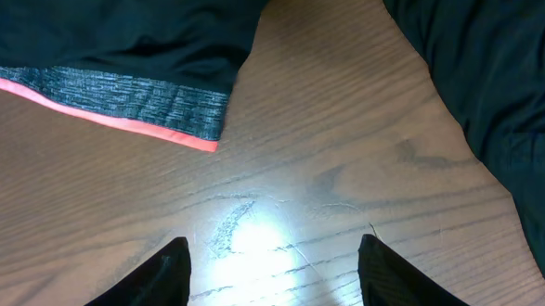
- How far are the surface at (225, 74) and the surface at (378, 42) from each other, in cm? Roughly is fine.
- 12 cm.
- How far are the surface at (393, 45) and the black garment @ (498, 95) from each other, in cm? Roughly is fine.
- 9 cm.
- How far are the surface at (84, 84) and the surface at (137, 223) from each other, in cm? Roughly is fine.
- 12 cm.
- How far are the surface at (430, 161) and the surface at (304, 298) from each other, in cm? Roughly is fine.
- 16 cm.
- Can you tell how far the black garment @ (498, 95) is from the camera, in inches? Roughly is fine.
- 9 in.
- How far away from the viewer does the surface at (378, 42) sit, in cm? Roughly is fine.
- 23 cm.
